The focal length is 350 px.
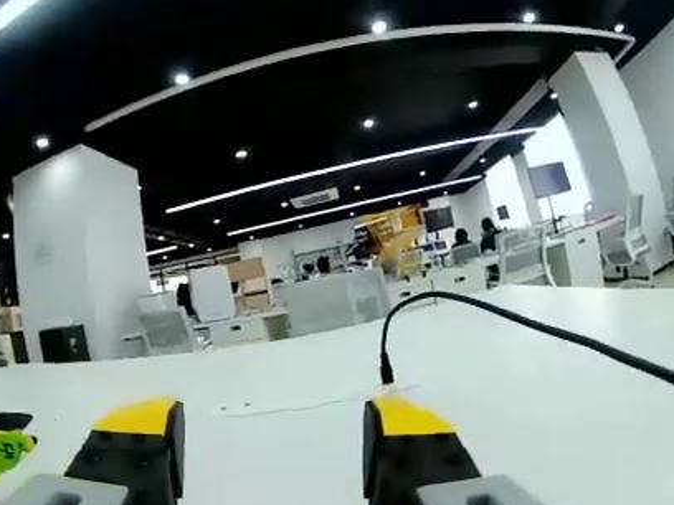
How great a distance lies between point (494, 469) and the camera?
0.657 ft

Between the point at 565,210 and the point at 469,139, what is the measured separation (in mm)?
2162

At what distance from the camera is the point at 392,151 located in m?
5.591

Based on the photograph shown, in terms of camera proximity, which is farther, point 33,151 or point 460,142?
point 460,142

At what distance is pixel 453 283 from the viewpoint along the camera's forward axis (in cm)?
233.8

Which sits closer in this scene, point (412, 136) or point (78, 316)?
point (78, 316)

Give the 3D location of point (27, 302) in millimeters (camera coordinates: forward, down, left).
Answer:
(2219, 524, 2759)

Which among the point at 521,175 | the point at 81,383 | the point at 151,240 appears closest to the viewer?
the point at 81,383

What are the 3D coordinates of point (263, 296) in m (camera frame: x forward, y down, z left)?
(3.114, 0.404, 0.661)

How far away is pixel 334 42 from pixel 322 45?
0.329 feet

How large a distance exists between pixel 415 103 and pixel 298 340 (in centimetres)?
409.7

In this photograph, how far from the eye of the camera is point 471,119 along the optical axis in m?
4.987

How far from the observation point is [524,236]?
2310 millimetres

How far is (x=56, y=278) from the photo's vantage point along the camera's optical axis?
2251 millimetres

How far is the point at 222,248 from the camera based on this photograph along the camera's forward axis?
5375mm

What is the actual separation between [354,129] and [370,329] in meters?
4.125

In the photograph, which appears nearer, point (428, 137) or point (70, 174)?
point (70, 174)

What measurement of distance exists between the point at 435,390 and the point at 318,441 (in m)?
0.154

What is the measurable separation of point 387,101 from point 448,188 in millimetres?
2622

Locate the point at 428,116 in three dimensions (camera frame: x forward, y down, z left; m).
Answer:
(4.634, -1.906, -1.378)

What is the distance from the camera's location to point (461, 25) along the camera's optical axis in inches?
97.48

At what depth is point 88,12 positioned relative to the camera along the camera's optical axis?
1.527m

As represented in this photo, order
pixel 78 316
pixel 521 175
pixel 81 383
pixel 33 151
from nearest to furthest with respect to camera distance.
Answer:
pixel 81 383 < pixel 78 316 < pixel 33 151 < pixel 521 175
